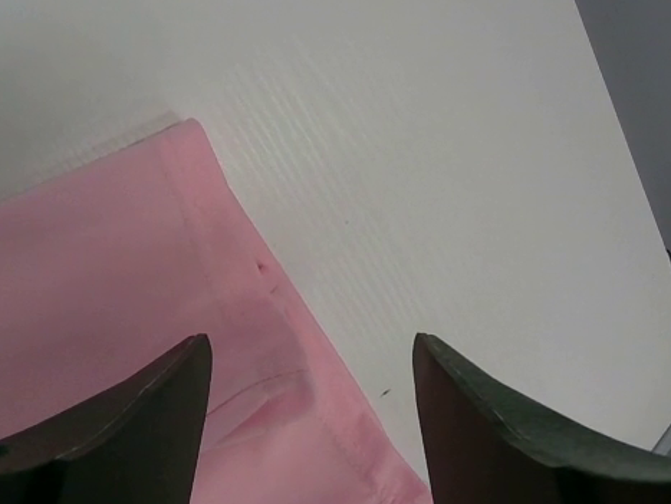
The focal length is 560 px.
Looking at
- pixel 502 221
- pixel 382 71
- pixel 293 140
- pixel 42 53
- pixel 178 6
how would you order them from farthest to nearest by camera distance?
pixel 502 221 → pixel 382 71 → pixel 293 140 → pixel 178 6 → pixel 42 53

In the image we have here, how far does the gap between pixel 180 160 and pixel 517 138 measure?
7.19 inches

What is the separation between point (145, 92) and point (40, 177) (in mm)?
48

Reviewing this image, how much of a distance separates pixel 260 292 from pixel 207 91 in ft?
0.265

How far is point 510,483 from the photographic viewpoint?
2.99 inches

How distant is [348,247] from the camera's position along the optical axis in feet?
0.821

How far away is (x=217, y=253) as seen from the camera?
215 mm

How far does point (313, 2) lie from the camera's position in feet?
0.786

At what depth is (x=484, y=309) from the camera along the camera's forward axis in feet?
0.961

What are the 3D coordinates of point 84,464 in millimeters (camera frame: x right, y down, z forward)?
(-32, 27, 68)

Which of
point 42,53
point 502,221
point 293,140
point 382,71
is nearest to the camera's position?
point 42,53

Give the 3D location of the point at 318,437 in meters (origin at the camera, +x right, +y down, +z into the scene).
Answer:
(-0.008, 0.079, 0.236)

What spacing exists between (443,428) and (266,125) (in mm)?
152

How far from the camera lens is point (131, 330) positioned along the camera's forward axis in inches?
7.90

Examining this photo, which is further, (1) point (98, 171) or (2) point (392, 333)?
(2) point (392, 333)

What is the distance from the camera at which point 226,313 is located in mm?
217

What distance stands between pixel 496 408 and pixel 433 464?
0.129 ft

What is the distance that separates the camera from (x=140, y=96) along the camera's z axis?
0.204 metres

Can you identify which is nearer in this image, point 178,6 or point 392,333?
point 178,6

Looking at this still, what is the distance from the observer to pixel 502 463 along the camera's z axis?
79 mm

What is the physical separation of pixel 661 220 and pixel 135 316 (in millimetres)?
392

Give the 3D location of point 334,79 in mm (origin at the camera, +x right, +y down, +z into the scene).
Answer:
(-1, -74, 245)

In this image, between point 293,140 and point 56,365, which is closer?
point 56,365
